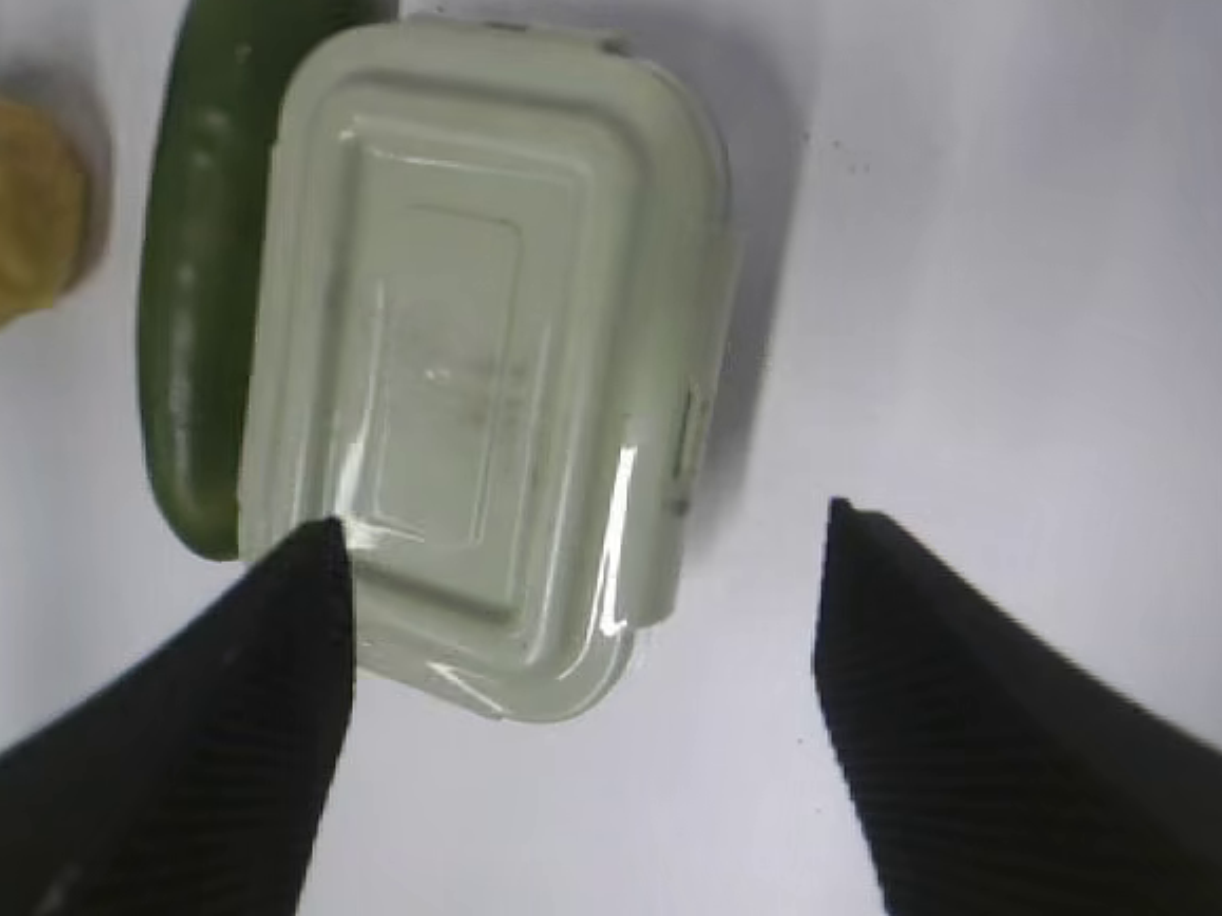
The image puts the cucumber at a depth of 259 mm.
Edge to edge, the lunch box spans 107 mm.
